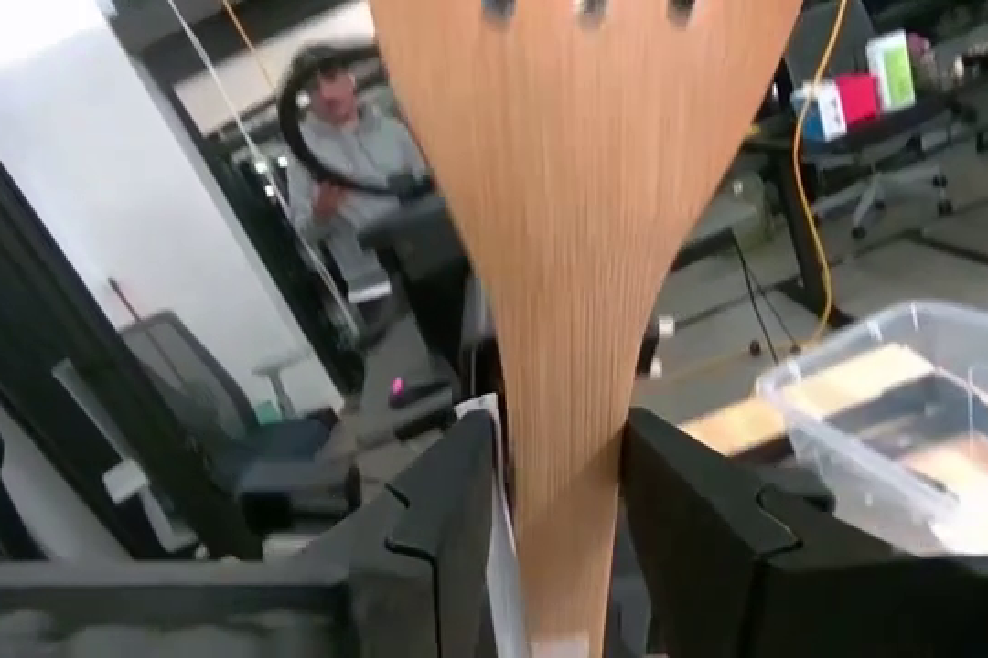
Prompt: Along the hand's up/down axis, how far is the turner seen at <568, 218> from the gripper's pointing line? No need to be exact. Reply in plain English.
Response: The up/down offset of the turner seen at <568, 218> from the tool axis, in the gripper's own frame, is 4 centimetres up.

